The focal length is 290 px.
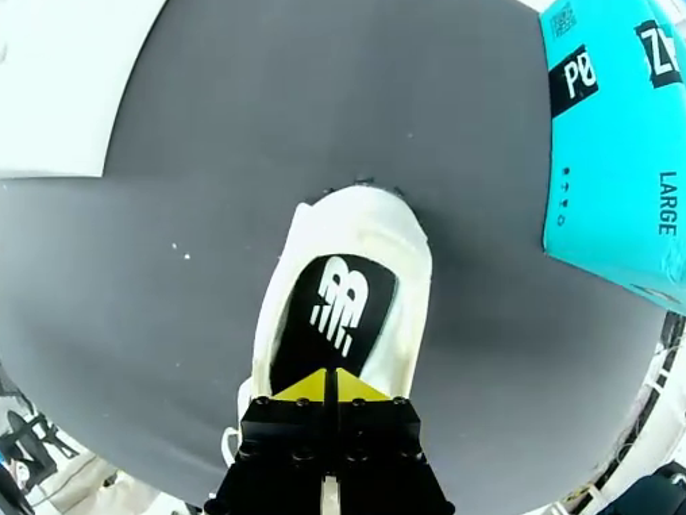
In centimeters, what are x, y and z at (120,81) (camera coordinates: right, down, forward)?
(-20.4, -16.8, 16.7)

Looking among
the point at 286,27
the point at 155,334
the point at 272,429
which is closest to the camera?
the point at 272,429

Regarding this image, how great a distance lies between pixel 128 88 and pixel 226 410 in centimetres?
31.9

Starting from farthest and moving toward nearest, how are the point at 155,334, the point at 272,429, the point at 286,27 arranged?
the point at 155,334 → the point at 286,27 → the point at 272,429

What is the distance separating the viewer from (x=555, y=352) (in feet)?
0.72

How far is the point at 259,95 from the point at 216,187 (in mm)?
79

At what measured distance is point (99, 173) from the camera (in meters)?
0.18

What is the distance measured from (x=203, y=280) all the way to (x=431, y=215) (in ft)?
0.59

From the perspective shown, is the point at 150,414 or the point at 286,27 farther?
the point at 150,414

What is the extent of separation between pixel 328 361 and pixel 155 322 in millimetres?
157

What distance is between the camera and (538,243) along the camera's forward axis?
0.679ft

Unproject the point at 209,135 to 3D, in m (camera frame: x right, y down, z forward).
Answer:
(-0.102, -0.095, 0.191)

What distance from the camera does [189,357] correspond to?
20.9cm

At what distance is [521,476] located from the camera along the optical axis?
24.1 centimetres

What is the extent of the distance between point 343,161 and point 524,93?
18.7 centimetres

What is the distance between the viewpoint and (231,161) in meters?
0.19

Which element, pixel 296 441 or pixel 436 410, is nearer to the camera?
pixel 296 441

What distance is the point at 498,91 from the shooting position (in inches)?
7.56

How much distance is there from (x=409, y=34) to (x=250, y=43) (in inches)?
5.29

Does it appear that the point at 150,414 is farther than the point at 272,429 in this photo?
Yes

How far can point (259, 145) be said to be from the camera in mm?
193

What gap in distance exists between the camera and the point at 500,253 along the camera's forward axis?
20.7cm

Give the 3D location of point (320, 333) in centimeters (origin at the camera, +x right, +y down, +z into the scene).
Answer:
(-1.3, 4.6, 17.0)
